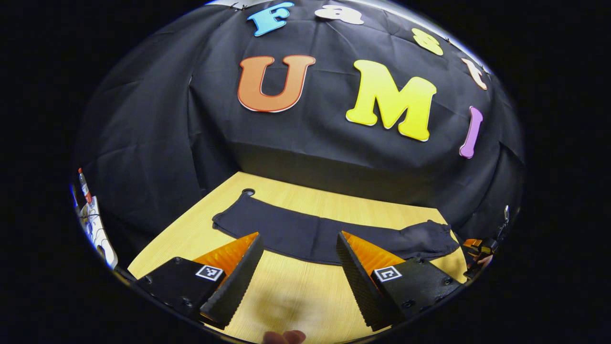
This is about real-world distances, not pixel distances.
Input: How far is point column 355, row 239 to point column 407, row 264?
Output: about 6.0 cm
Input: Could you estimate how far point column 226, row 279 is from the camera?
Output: about 6.1 cm
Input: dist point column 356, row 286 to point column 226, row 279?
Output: about 8.4 cm
